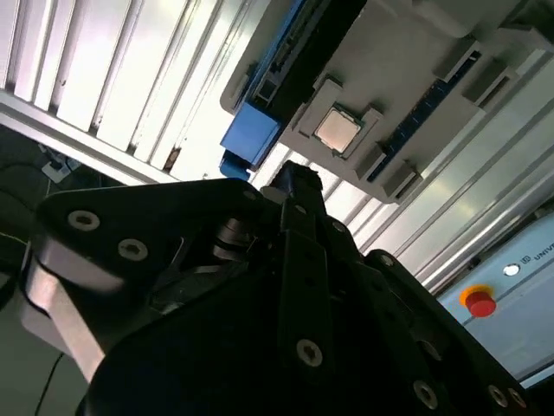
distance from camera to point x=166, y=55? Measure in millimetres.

304

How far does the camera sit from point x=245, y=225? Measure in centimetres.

11.3

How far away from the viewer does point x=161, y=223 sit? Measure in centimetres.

8.9

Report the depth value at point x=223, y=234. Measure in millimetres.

113

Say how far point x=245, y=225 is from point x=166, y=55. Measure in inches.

10.0

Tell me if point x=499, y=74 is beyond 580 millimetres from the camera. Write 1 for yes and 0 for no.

0

